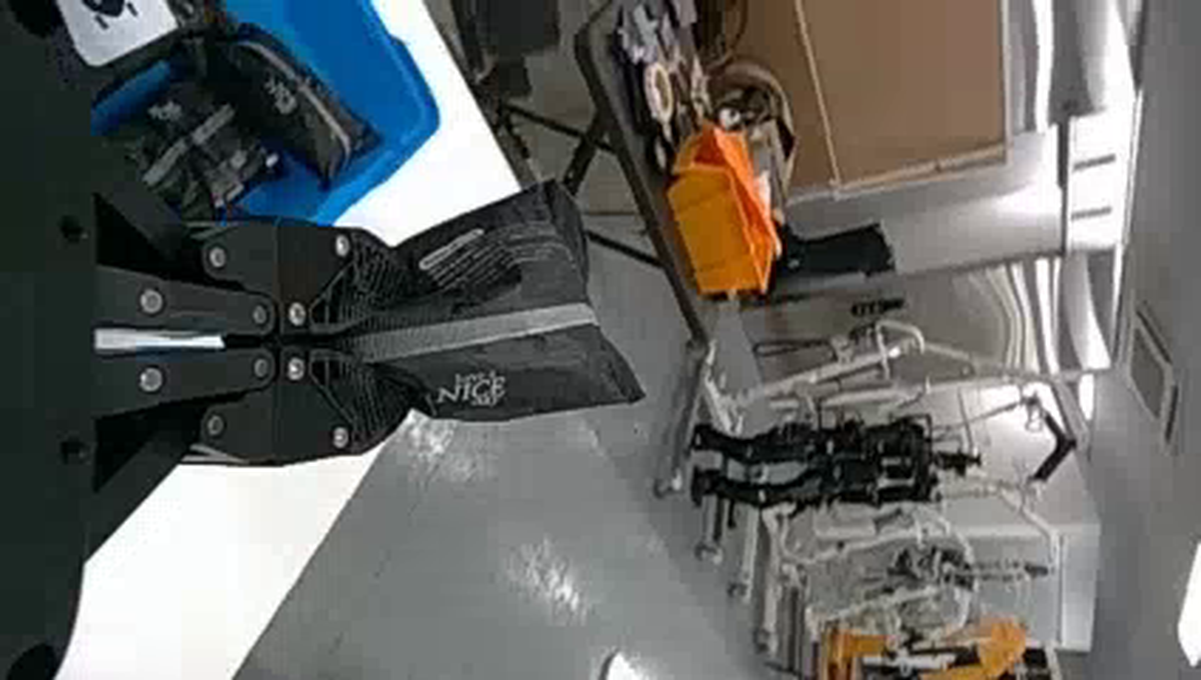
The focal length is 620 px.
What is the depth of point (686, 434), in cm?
317.8
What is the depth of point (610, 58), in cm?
121.1
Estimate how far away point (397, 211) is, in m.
0.601
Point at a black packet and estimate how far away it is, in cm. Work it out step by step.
Position in the image: (284, 103)
Opposite edges: (255, 128), (310, 71)
Apparent size = sqrt((310 - 255)**2 + (128 - 71)**2) = 79 px
Actual size ~ 5.6 cm
Depth = focal length * actual size / apparent size = 620 * 5.6 / 79 = 43.9 cm
